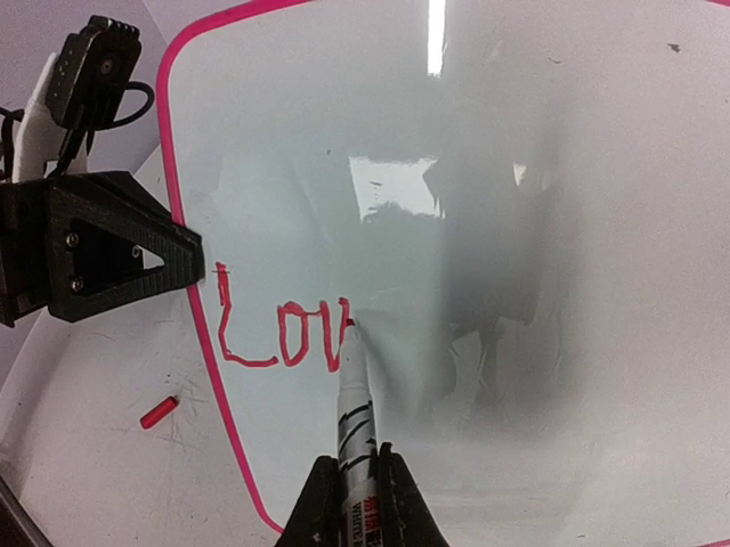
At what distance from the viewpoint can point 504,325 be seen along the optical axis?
0.425 feet

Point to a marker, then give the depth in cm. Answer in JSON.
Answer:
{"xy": [354, 426], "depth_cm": 9.7}

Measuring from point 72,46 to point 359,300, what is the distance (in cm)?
17.0

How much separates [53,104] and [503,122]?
18.8cm

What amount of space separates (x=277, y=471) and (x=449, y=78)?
0.20 m

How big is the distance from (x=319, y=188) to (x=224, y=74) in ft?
0.19

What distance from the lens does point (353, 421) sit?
99 millimetres

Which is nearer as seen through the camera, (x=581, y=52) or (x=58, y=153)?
(x=581, y=52)

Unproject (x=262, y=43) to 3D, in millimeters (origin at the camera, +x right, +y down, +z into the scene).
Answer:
(-33, -81, 119)

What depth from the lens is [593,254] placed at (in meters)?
0.11

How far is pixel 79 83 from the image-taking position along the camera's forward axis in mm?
130

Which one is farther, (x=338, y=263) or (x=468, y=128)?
(x=338, y=263)

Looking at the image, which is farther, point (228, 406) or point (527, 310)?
point (228, 406)

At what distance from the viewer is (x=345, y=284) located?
142 millimetres

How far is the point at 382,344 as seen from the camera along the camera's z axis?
5.75 inches

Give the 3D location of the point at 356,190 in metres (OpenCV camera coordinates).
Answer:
(0.000, -0.028, 0.129)

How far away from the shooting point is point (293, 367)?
0.16 m

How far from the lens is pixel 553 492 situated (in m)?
0.15
